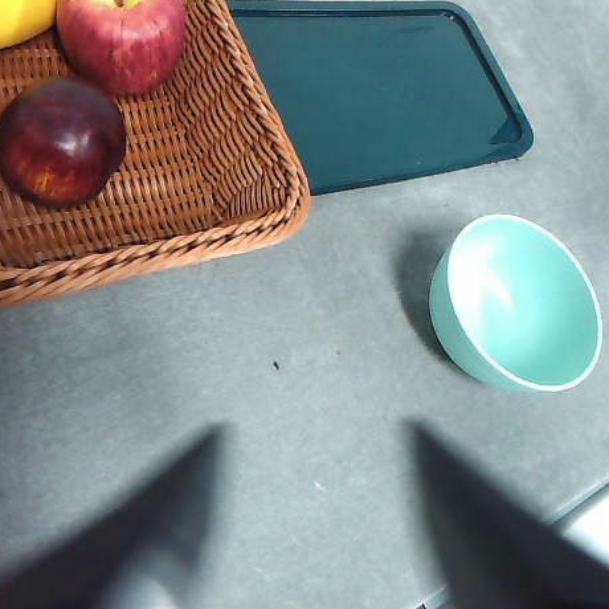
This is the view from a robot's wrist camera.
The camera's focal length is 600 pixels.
**Question:** Teleop here, how wide is the plum so I can set the jaws?
**Answer:** about 6.7 centimetres

**Question:** Quick check: how far is the apple near (125, 29) from the basket near (151, 212)?
**Answer:** about 9.9 centimetres

**Question:** checking depth order, the basket or the plum nearer the camera?
**Answer:** the plum

